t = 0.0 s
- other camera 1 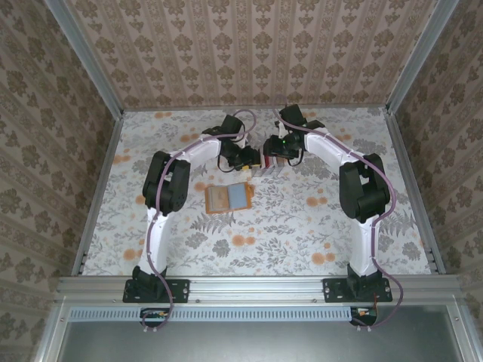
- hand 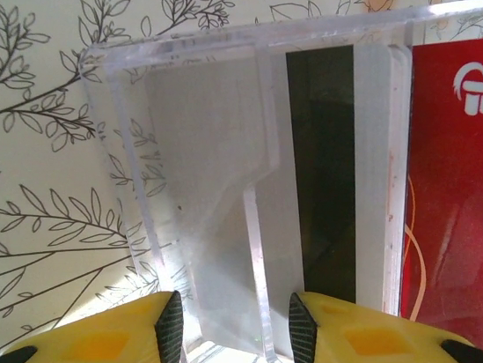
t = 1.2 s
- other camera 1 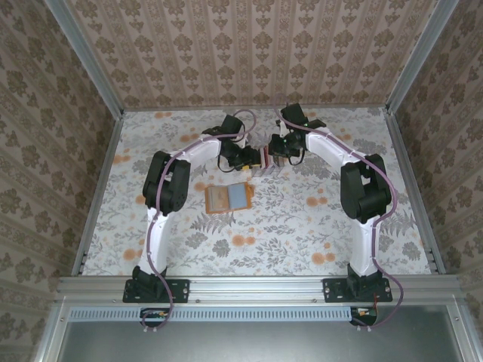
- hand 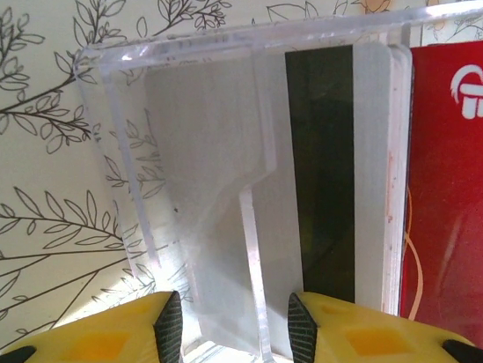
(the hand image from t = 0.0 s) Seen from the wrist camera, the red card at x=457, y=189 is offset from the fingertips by five centimetres right.
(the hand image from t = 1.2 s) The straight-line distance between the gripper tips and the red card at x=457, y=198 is six centimetres.
